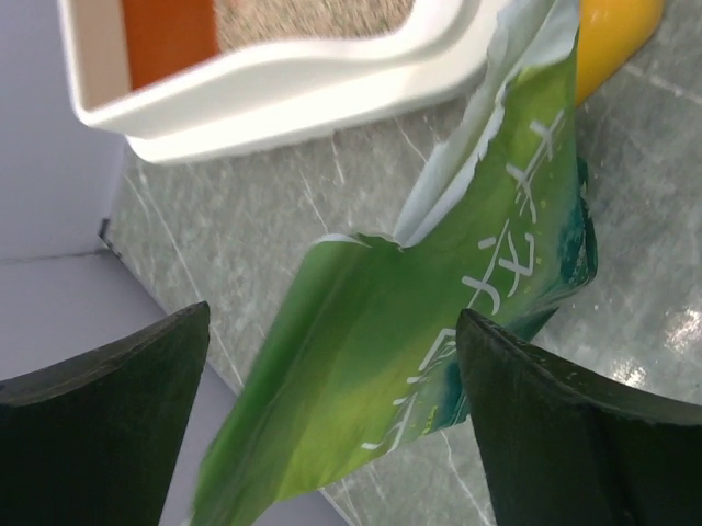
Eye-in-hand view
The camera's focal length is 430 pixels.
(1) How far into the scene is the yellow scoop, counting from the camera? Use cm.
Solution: 27.1 centimeters
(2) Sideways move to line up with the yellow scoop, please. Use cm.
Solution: Right by 17.3 centimeters
